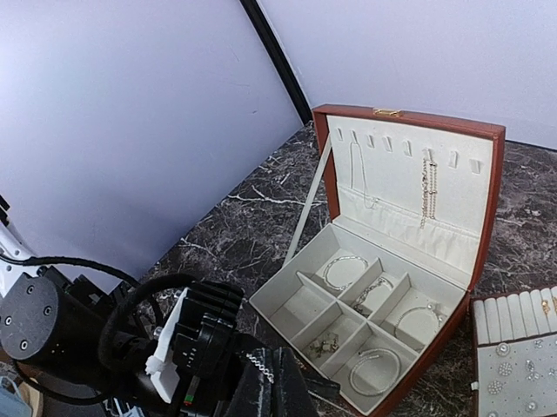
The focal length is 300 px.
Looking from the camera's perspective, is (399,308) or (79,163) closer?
(399,308)

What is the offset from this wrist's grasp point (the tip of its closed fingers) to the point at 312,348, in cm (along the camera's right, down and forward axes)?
(5.4, 13.1, 26.5)

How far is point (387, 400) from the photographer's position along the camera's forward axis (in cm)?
22.7

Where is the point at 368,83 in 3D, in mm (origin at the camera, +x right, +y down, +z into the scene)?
(239, -305, 657)

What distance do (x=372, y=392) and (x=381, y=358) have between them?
0.04 metres

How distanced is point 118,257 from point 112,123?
327mm

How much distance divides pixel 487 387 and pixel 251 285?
1.269 ft

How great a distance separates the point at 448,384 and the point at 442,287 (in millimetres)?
113

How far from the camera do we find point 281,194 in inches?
25.81

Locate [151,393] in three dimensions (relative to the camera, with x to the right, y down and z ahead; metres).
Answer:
(-0.079, 0.122, 0.161)

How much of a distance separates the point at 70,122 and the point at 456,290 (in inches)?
29.46

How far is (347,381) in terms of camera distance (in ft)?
1.01

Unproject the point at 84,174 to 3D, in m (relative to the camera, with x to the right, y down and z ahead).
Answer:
(-0.421, -0.080, 0.585)

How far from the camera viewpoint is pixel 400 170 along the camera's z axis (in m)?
0.31

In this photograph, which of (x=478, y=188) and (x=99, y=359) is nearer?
(x=99, y=359)

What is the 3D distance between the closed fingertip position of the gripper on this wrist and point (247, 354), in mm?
94

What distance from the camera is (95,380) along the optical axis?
0.15 meters

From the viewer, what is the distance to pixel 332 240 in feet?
1.46

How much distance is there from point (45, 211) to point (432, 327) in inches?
29.71

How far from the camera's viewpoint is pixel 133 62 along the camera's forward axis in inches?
22.98

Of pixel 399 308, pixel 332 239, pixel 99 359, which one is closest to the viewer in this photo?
pixel 99 359

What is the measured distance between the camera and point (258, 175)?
769 mm

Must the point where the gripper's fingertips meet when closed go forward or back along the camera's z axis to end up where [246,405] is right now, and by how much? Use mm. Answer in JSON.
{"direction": "back", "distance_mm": 32}

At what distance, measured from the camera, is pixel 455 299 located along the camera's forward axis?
28.4 cm

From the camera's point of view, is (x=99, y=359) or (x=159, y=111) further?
(x=159, y=111)

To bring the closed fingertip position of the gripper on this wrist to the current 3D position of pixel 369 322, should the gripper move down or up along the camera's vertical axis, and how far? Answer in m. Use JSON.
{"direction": "down", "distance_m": 0.081}

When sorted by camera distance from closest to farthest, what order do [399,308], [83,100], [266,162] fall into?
[399,308]
[83,100]
[266,162]
